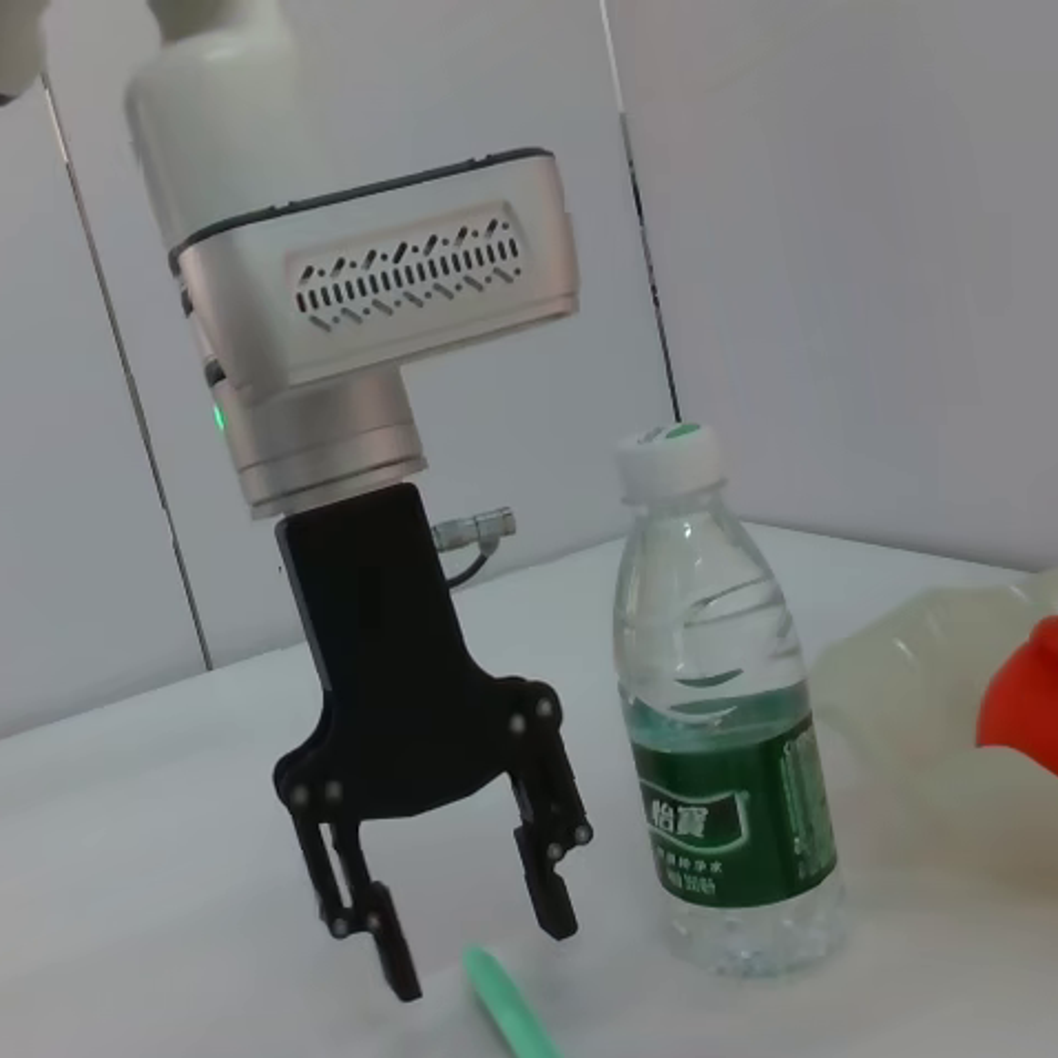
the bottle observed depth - 416 millimetres
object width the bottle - 59 millimetres
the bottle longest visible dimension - 177 millimetres
